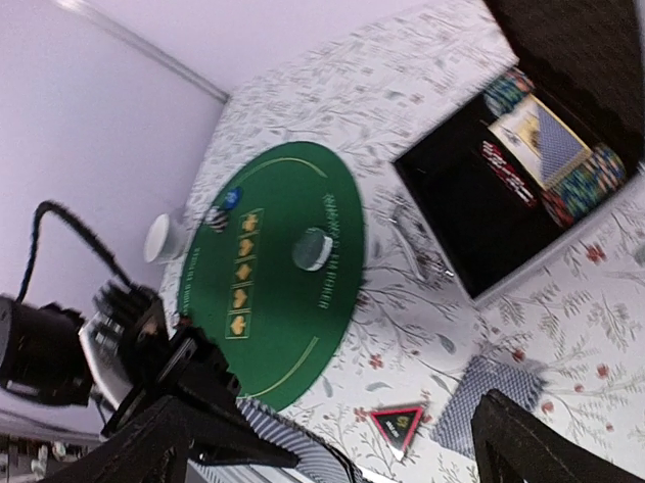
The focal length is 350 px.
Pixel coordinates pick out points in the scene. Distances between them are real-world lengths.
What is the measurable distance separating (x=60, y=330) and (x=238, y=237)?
446 millimetres

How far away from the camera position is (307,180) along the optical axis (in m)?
0.544

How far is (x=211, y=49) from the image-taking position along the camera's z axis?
29.94 inches

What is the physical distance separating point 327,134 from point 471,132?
257 mm

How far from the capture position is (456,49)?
42.8cm

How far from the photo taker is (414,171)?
1.265 ft

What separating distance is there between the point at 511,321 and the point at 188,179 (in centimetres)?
86.0

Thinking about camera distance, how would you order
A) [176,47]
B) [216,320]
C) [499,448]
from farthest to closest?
[176,47]
[216,320]
[499,448]

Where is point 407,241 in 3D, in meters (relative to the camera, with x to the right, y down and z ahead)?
(0.095, 0.000, 0.385)

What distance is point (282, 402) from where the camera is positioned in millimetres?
424

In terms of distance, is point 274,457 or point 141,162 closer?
point 274,457

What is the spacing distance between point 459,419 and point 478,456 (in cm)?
19.8

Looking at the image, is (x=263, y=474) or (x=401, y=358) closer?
(x=401, y=358)

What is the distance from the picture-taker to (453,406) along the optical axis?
0.263 m

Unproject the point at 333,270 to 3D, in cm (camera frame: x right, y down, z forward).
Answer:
(1.4, 3.6, 44.5)

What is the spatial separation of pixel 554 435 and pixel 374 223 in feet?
1.233

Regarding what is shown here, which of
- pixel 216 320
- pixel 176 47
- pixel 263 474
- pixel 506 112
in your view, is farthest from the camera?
pixel 176 47

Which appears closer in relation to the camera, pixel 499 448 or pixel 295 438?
pixel 499 448

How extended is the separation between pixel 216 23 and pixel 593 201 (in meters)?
0.795

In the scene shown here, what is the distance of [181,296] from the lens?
2.311ft

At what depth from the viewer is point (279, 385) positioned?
17.29 inches

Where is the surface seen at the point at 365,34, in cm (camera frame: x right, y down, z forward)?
(8.2, -40.0, 58.8)

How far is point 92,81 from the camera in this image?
675mm
